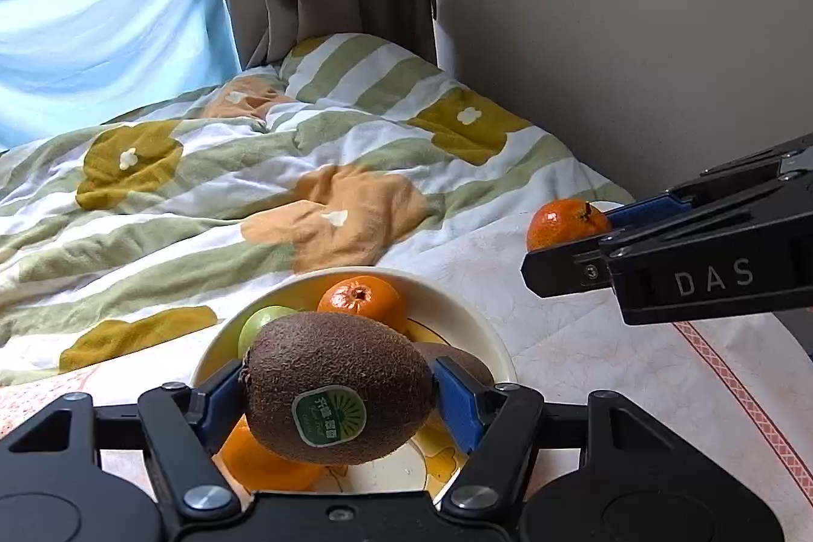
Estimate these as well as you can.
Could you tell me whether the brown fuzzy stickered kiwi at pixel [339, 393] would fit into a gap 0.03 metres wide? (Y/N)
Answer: N
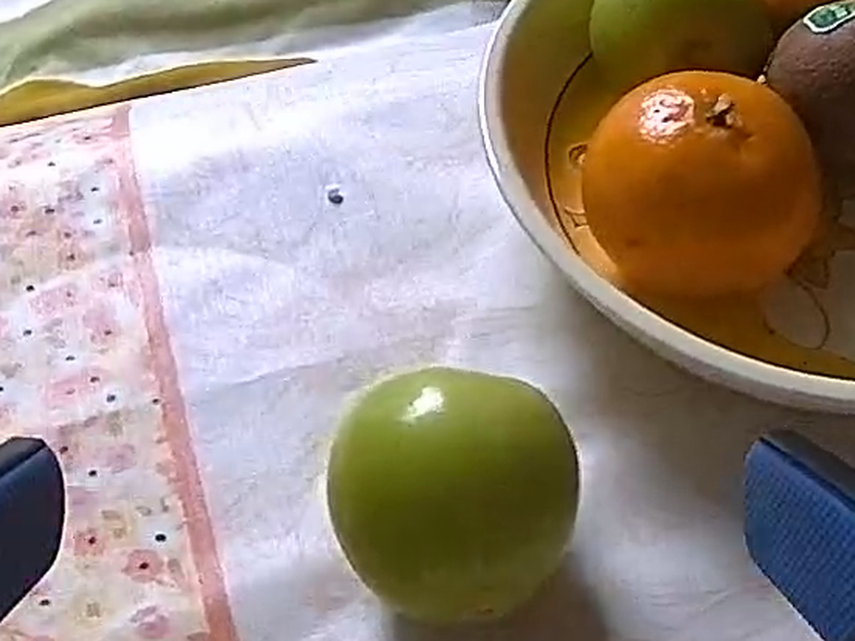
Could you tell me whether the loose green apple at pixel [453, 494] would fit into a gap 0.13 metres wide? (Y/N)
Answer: Y
